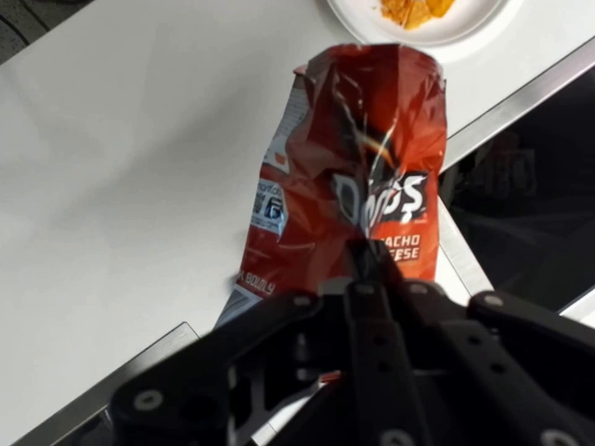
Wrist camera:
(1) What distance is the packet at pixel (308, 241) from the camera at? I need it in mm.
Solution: 173
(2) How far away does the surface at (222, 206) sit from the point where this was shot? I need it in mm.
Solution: 311
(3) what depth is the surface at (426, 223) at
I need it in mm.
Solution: 177
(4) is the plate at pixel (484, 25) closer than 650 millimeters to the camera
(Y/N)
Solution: Y
